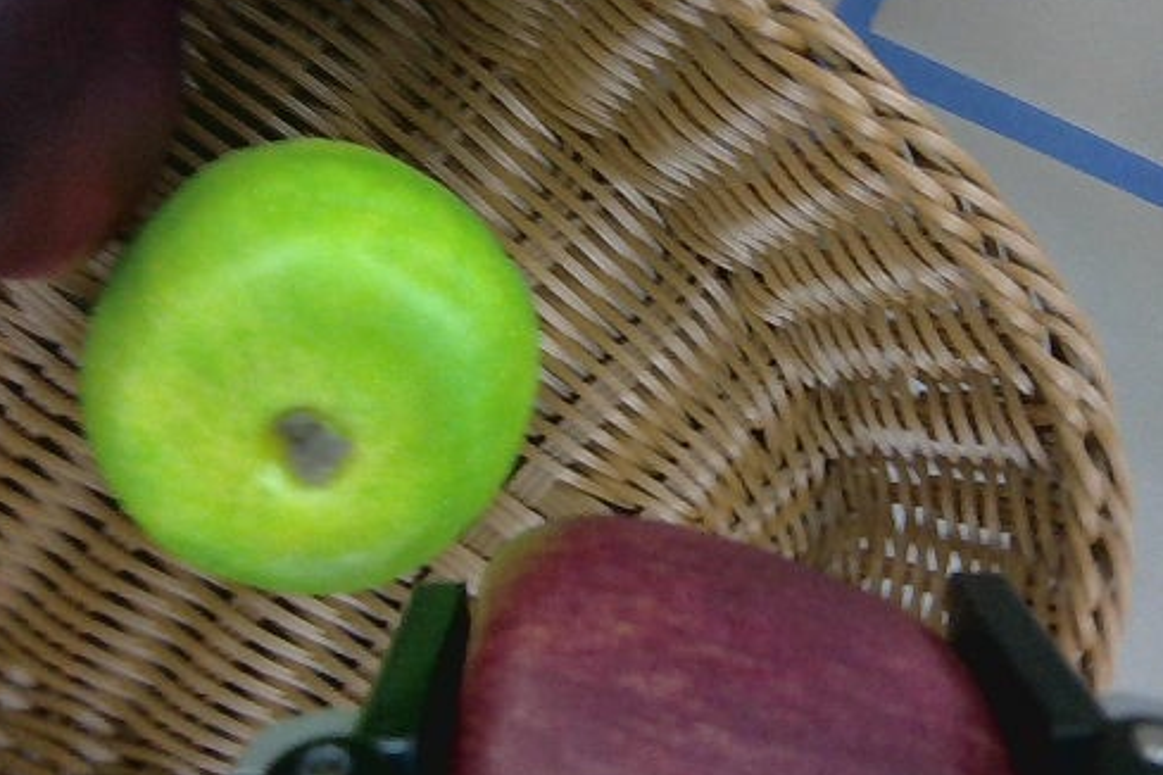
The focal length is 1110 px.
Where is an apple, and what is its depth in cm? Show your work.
Pixel: (310, 379)
Edges: (203, 569), (419, 173)
Size in the image = √((419 − 203)² + (569 − 173)²) = 451 px
Actual size ≈ 7.6 cm
Depth = focal length × actual size / size in the image = 1110 × 7.6 / 451 = 18.7 cm
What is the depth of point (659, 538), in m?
0.16
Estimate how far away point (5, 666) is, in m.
0.24
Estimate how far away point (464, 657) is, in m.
0.14
